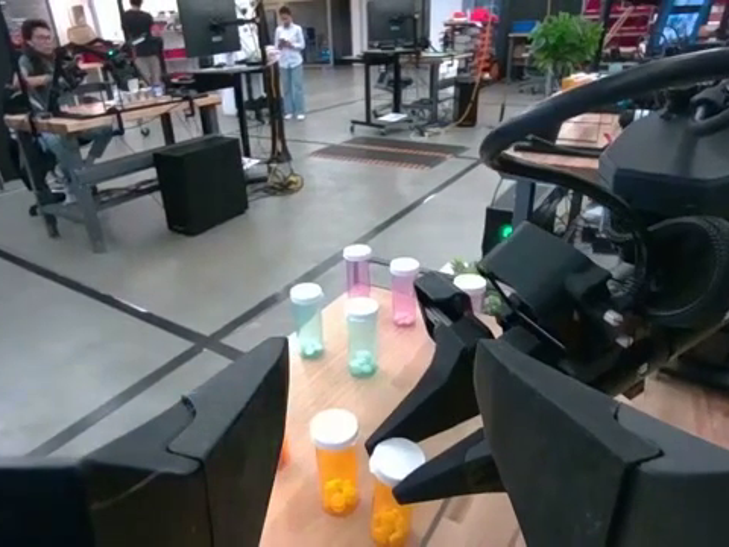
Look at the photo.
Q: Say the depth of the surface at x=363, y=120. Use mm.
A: 5838mm
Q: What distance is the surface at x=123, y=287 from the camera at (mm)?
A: 2670mm
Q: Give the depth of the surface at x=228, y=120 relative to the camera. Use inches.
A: 177.9in
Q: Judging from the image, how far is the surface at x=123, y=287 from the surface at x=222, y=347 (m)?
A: 0.916m
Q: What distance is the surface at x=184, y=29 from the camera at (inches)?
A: 144.4in
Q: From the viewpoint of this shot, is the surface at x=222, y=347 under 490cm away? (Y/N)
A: Y
